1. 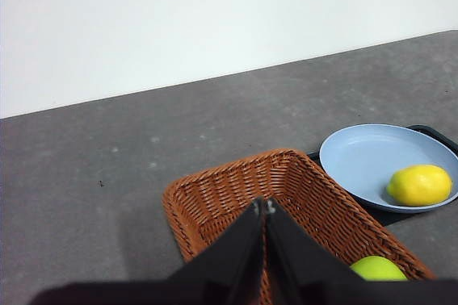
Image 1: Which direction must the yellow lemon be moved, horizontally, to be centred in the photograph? Left
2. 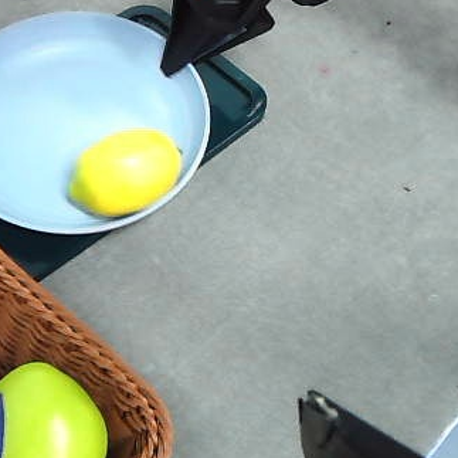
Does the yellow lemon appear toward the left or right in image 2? Left
